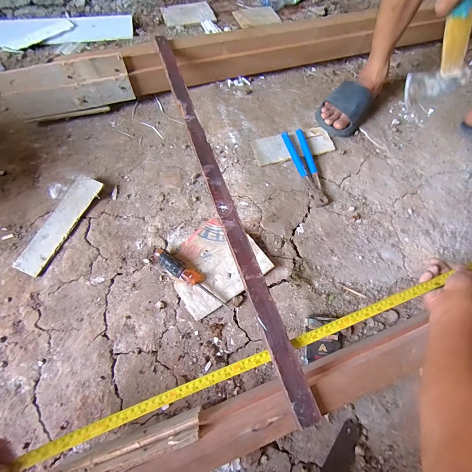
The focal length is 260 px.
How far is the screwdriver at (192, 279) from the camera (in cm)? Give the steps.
Opposite edges: (153, 257), (231, 309)
Actual size across the view: about 19.6 cm
Apparent size = sqrt((231 - 153)^2 + (309 - 257)^2) = 94 px
Depth = focal length * actual size / apparent size = 260 * 19.6 / 94 = 54.2 cm
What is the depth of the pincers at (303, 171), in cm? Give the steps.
Opposite edges: (286, 132), (319, 206)
Actual size across the view: about 21.2 cm
Apparent size = sqrt((319 - 286)^2 + (206 - 132)^2) = 81 px
Depth = focal length * actual size / apparent size = 260 * 21.2 / 81 = 68.0 cm
